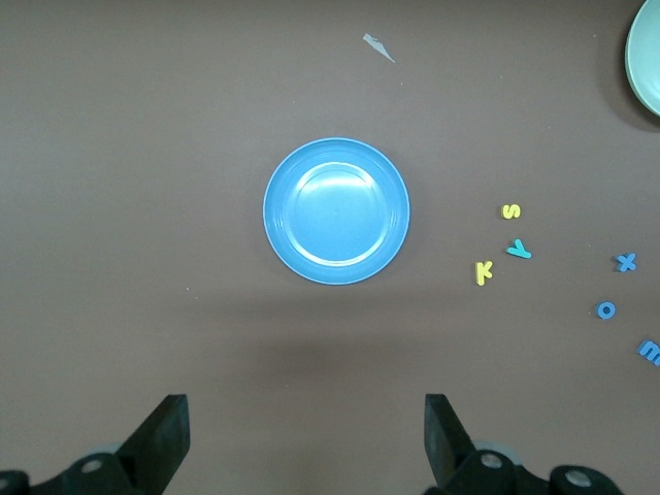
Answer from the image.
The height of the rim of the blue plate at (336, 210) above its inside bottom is 1.6 cm.
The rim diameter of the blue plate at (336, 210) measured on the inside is 18.3 cm.
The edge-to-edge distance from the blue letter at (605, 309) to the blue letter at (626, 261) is 4.6 cm.
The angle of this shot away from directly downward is 5°.
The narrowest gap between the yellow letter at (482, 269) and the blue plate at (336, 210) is 11.5 cm.
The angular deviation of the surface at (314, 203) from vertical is 87°.
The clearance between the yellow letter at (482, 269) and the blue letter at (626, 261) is 18.0 cm.
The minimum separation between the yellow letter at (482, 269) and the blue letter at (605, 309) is 16.1 cm.
